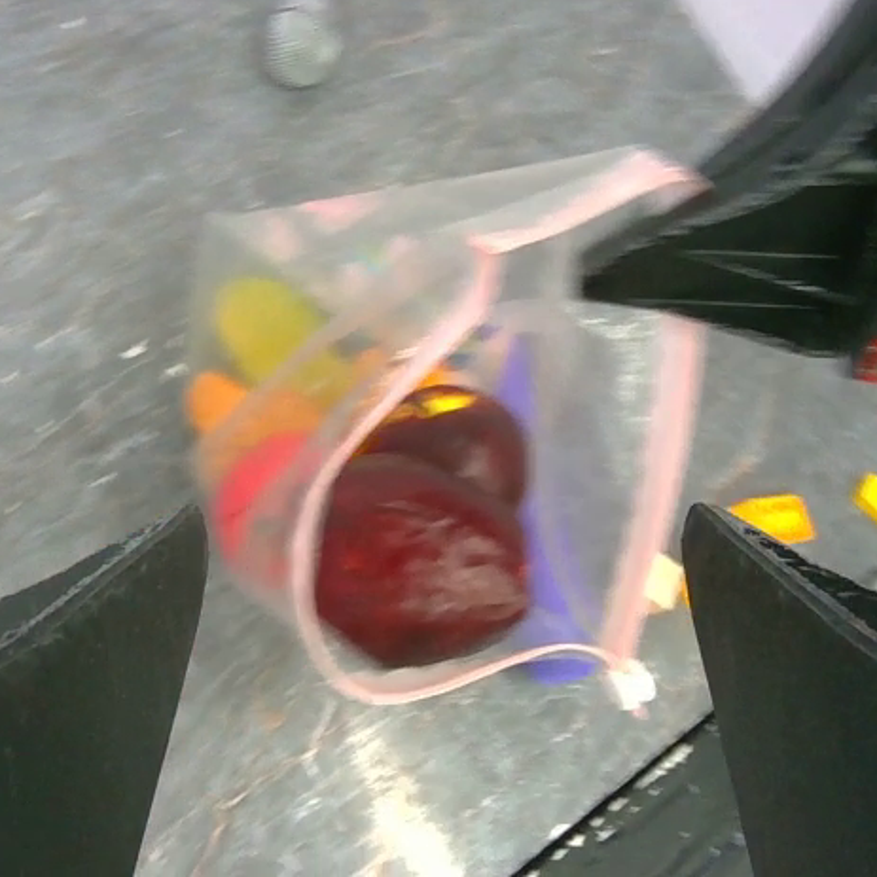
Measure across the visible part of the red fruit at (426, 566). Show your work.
Physical size ~ 6.4 cm
Opposite edges: (412, 665), (440, 471)
Size in the image = sqrt((440 - 412)**2 + (665 - 471)**2) = 196 px
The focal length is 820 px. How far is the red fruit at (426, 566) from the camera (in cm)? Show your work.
Depth = focal length * physical size / size in the image = 820 * 6.4 / 196 = 26.8 cm
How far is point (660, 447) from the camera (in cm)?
26.9
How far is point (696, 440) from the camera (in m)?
0.584
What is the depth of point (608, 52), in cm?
70.2
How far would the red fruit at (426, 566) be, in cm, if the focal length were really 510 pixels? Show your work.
Depth = focal length * physical size / size in the image = 510 * 6.4 / 196 = 16.7 cm
